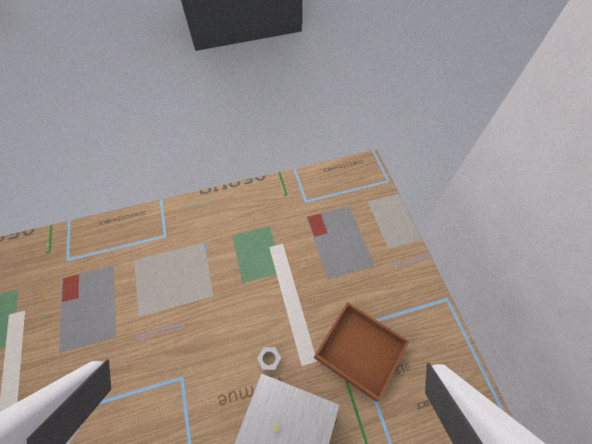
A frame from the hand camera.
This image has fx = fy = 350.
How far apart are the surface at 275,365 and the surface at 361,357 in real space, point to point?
10.9 centimeters
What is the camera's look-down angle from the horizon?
61 degrees
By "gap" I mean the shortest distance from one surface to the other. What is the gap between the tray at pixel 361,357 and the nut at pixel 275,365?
4.1 centimeters
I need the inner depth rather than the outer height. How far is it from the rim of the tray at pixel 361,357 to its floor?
2.0 centimeters
